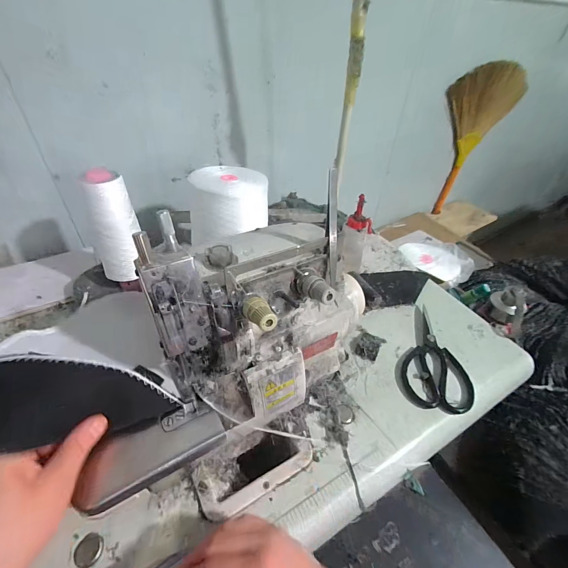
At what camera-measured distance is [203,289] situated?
284 mm

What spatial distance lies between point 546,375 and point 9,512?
849 millimetres

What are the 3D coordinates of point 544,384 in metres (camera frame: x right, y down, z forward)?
(0.537, 0.206, 0.651)

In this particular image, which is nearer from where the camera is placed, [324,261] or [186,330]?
[186,330]

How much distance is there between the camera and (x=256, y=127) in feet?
2.400

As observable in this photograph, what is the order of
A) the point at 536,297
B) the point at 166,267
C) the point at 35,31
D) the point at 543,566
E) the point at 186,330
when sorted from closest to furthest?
the point at 166,267 → the point at 186,330 → the point at 35,31 → the point at 543,566 → the point at 536,297

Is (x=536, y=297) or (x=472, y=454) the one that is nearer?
(x=472, y=454)

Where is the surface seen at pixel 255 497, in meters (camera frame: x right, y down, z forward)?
(-0.031, 0.232, 0.345)

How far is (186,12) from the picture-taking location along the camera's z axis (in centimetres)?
52.8

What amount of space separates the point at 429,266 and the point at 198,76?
629 mm

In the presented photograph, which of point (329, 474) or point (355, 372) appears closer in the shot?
point (329, 474)

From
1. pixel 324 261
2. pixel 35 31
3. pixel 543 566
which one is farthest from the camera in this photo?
pixel 543 566

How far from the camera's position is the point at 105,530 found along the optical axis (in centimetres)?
32.0

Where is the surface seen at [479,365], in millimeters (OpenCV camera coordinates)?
(301, 126, 486)

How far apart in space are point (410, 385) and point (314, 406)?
0.144m

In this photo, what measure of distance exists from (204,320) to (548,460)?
0.598 metres

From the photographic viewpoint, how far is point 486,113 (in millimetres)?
1051

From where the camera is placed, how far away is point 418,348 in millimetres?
496

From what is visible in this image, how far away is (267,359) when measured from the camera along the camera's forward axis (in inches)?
13.90

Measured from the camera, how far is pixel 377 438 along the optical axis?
0.399m

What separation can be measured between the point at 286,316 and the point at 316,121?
23.28 inches

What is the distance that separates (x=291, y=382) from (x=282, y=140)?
24.00 inches

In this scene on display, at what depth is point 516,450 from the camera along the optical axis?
525 mm
